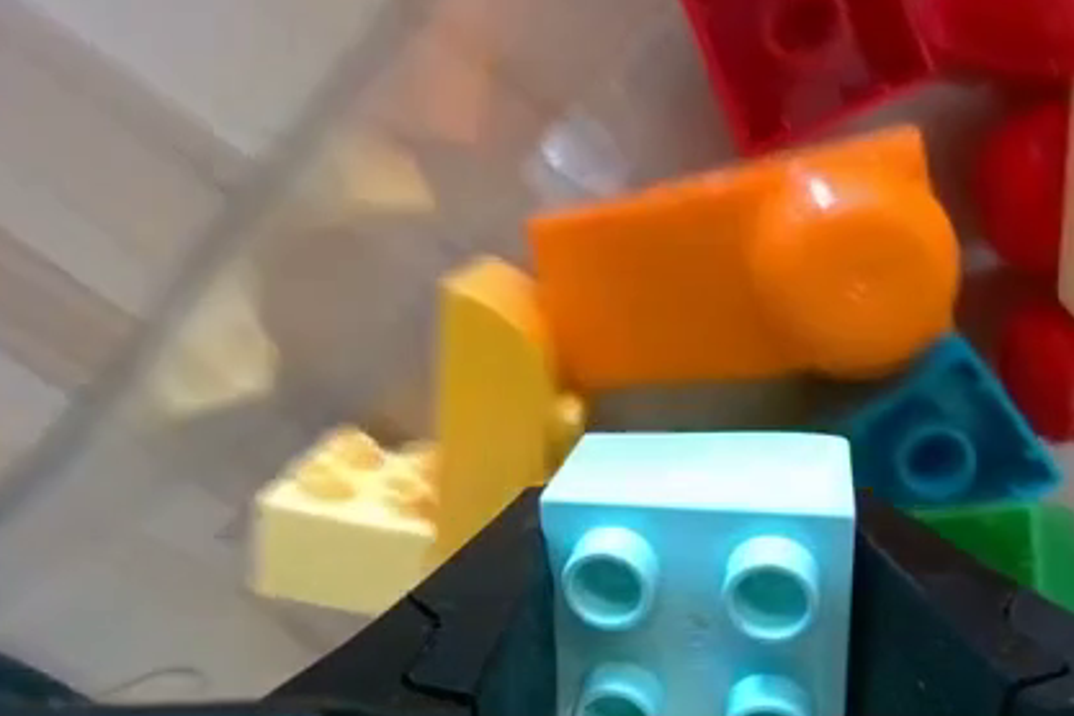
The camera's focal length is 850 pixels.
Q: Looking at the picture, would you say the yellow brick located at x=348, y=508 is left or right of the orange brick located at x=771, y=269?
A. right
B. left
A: B. left
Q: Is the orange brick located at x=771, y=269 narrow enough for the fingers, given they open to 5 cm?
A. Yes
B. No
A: A. Yes
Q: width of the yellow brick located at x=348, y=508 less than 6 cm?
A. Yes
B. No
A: A. Yes
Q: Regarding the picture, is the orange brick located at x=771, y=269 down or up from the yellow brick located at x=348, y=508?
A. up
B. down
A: A. up
